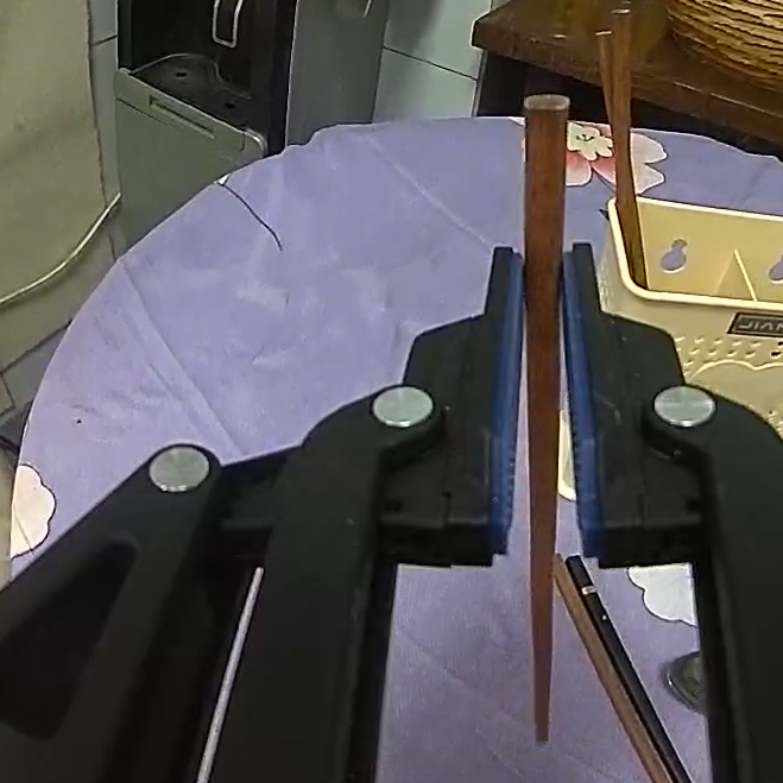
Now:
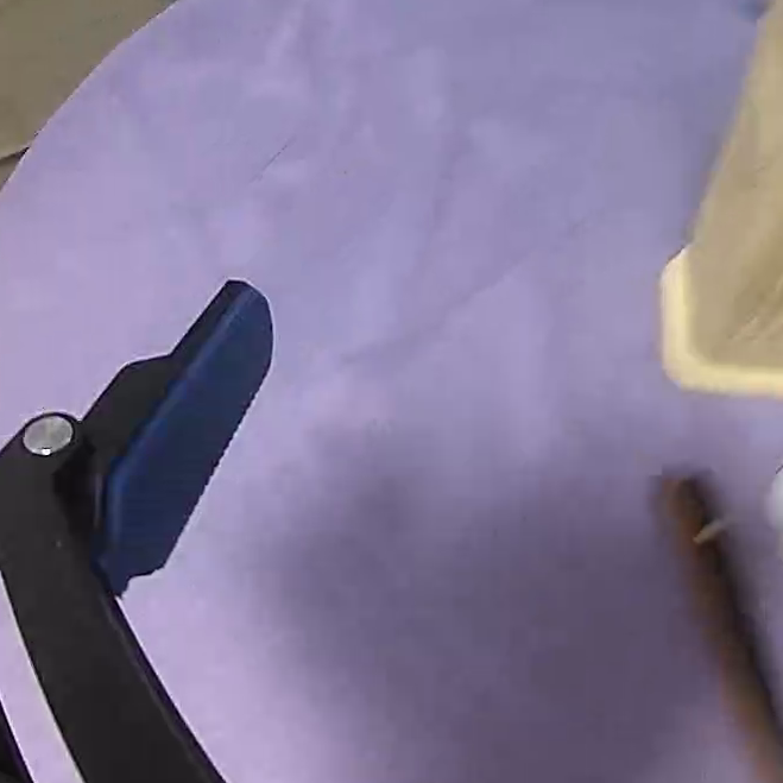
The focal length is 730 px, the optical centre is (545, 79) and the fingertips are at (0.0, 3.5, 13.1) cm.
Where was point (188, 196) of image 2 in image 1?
[199, 377]
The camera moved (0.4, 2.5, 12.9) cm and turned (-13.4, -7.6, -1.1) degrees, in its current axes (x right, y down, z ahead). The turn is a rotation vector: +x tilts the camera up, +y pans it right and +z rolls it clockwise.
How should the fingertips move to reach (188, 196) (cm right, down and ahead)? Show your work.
Match in image 1: (199, 377)
Lens distortion: too large to triangulate
Estimated depth ≈ 27.8 cm
Right of the camera ≈ -15.0 cm
Down from the camera ≈ 4.9 cm
From the fingertips = (right, down, depth) − fingertips = (-15.0, 4.9, 27.8) − (0.0, 3.5, 13.1) = (-15.0, 1.4, 14.7) cm
Between the fingers? no
